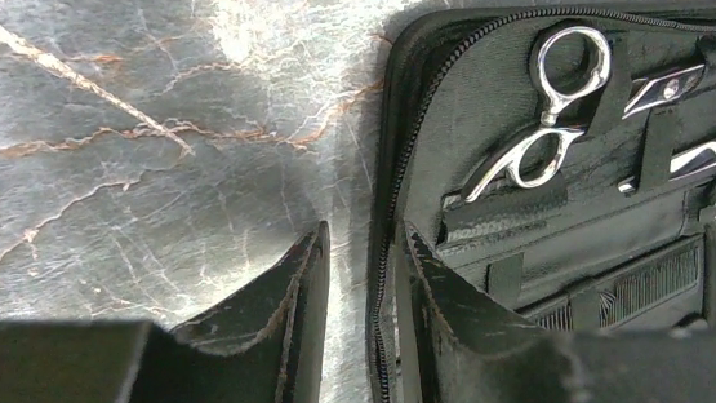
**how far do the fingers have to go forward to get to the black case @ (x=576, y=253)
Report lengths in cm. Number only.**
3.0

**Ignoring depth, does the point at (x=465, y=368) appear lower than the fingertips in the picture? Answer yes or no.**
Yes.

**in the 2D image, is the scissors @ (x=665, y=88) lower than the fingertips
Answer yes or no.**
No.

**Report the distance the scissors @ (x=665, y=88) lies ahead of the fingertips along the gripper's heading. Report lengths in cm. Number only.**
6.4

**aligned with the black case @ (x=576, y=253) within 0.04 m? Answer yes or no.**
No.

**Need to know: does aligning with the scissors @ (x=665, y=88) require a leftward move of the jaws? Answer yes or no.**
No.

